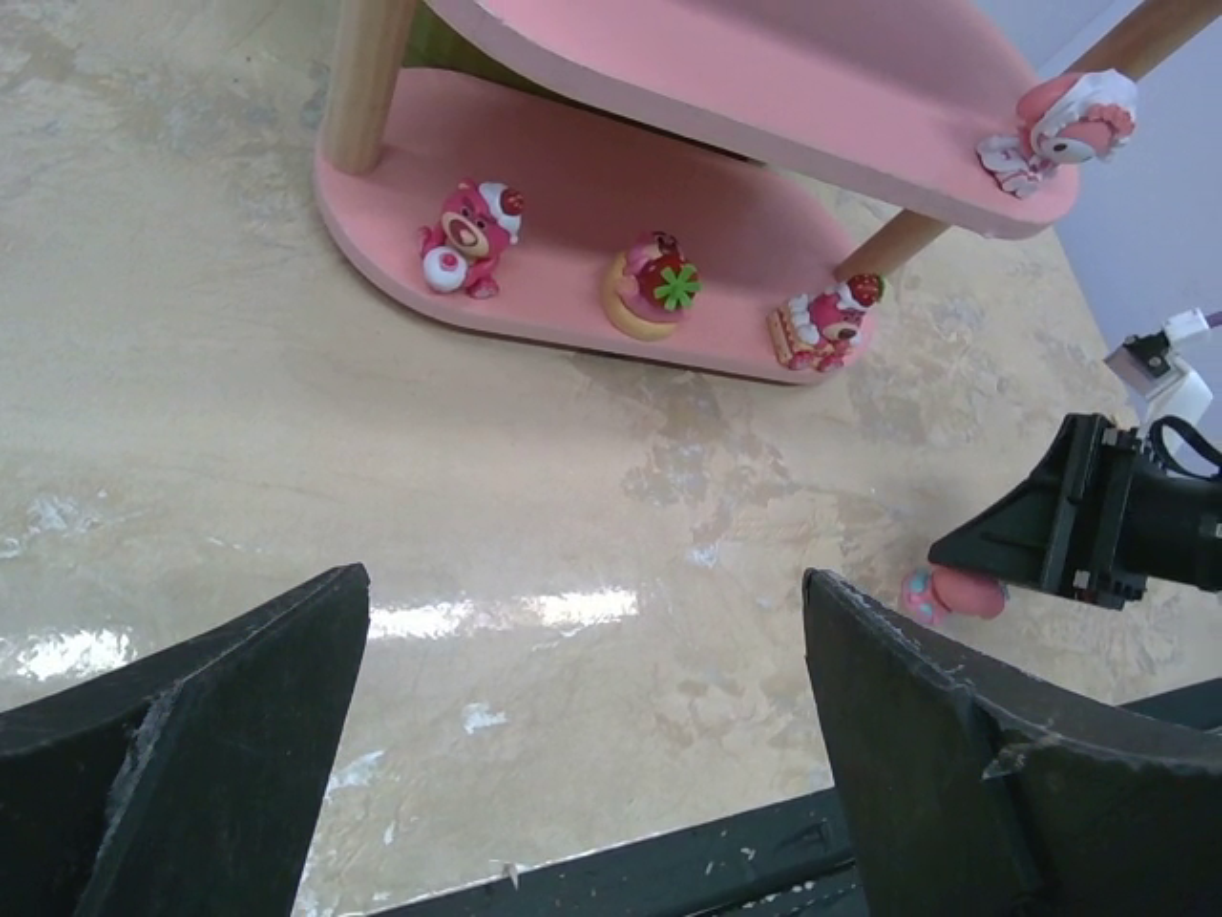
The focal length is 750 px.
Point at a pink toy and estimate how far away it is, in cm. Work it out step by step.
Pixel: (478, 228)
Edges: (460, 287), (477, 184)
Size in the image = √((477 − 460)² + (287 − 184)²) = 104 px
Real size ≈ 5.2 cm
Depth = focal length × real size ÷ size in the image = 750 × 5.2 ÷ 104 = 37.5 cm
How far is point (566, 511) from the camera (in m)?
0.412
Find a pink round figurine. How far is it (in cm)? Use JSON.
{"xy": [1079, 115], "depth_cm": 32.4}
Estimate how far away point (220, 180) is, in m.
0.394
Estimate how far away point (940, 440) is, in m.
0.582
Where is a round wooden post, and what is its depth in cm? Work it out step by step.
Pixel: (371, 39)
Edges: (330, 75), (392, 89)
Size in the image = √((392 − 330)² + (89 − 75)²) = 64 px
Real size ≈ 2.7 cm
Depth = focal length × real size ÷ size in the image = 750 × 2.7 ÷ 64 = 31.6 cm
